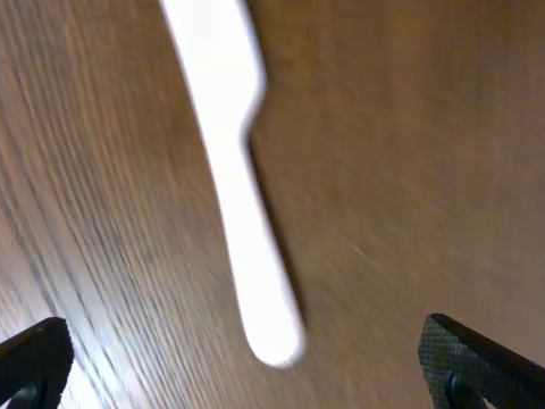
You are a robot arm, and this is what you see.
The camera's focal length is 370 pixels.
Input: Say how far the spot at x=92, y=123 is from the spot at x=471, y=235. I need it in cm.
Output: 14.8 cm
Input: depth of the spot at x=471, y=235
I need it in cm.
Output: 15.4 cm
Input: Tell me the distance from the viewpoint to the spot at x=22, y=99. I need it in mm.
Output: 108 mm
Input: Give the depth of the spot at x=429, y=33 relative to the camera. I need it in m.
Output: 0.123 m
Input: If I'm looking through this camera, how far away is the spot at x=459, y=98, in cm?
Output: 13.2 cm
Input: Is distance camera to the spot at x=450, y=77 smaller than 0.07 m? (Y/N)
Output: N
